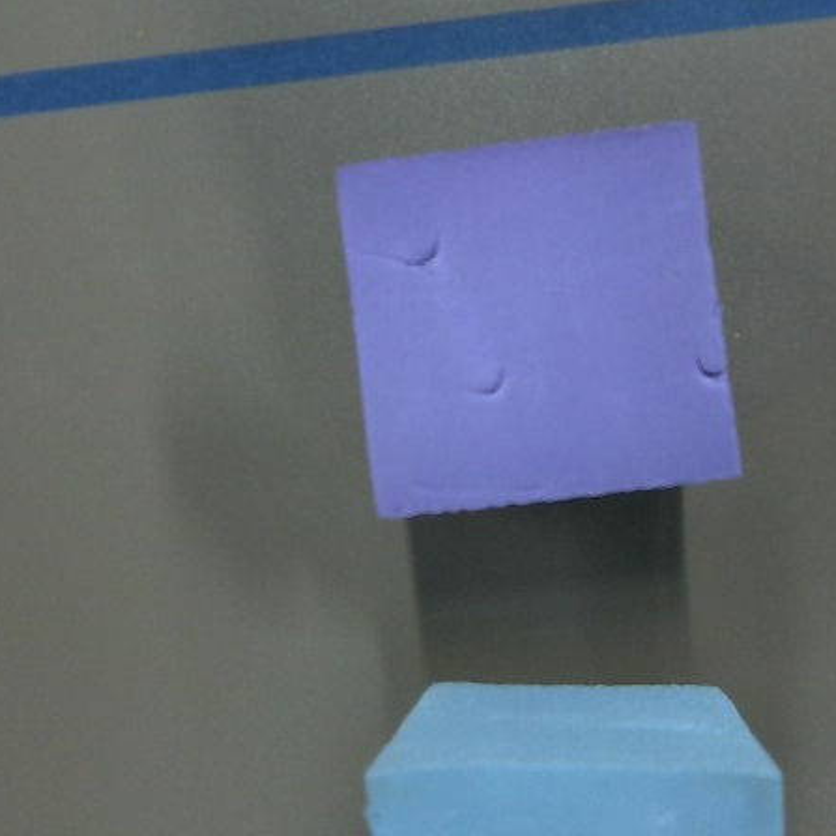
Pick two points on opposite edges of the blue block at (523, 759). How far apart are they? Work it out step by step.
Physical span ≈ 6.0 cm
Edge pixels: (378, 759), (769, 759)
Span in the image = 769 - 378 = 391 px
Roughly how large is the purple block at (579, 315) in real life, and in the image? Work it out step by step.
Physical span ≈ 6.0 cm
Edge pixels: (357, 343), (718, 298)
Span in the image = sqrt((718 - 357)^2 + (343 - 298)^2) = 364 px
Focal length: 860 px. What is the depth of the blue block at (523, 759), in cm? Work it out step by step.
Distance = focal length * physical span / span in the image = 860 * 6.0 / 391 = 13.2 cm
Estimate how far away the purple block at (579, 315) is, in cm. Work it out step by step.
Distance = focal length * physical span / span in the image = 860 * 6.0 / 364 = 14.2 cm
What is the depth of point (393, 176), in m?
0.14
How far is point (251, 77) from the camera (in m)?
0.21
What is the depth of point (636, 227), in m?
0.14
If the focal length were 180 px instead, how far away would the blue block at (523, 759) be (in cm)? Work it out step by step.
Distance = focal length * physical span / span in the image = 180 * 6.0 / 391 = 2.8 cm
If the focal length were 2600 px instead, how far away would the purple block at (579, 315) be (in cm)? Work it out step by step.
Distance = focal length * physical span / span in the image = 2600 * 6.0 / 364 = 42.9 cm
